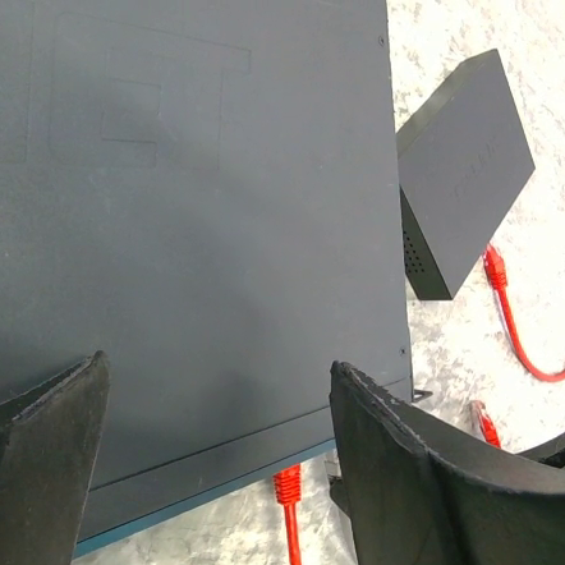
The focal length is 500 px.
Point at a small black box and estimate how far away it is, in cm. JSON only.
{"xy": [465, 160], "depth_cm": 32.6}
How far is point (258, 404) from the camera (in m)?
0.201
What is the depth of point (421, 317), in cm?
34.2
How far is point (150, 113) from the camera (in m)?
0.172
